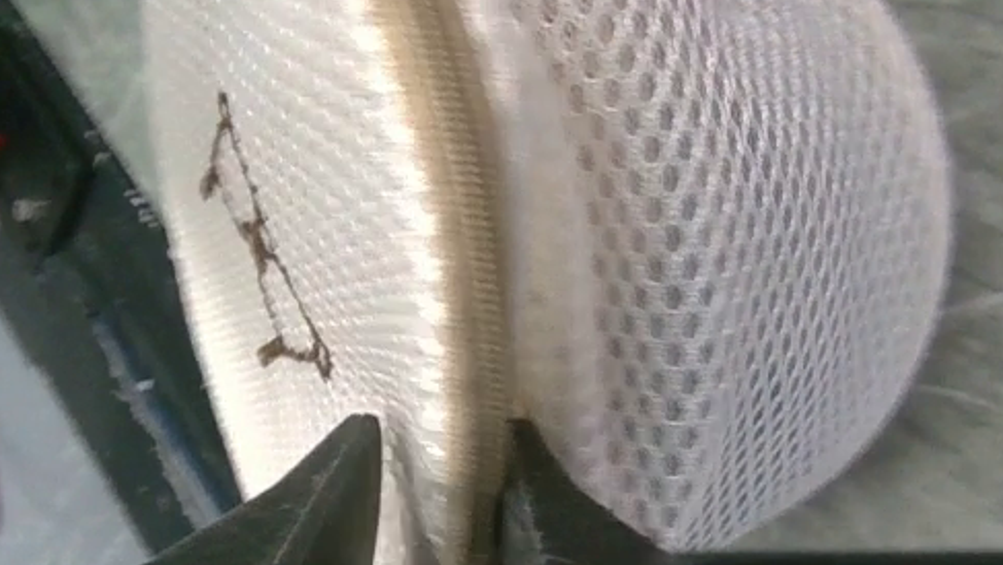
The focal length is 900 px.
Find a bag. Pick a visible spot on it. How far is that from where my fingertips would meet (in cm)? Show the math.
Where the fingertips would meet: at (436, 436), depth ≈ 14.9 cm
Bag: at (614, 143), depth ≈ 12.4 cm
Forward = object depth − fingertip depth = 12.4 − 14.9 = -2.5 cm
Right of the fingertips ≈ 2.6 cm
Down from the fingertips ≈ -4.4 cm
Straight-line distance = √(forward² + right² + down²) = √((-2.5)² + 2.6² + (-4.4)²) = 5.7 cm
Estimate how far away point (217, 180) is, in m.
0.183
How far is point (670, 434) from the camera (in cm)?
13.6
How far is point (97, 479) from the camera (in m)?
0.418
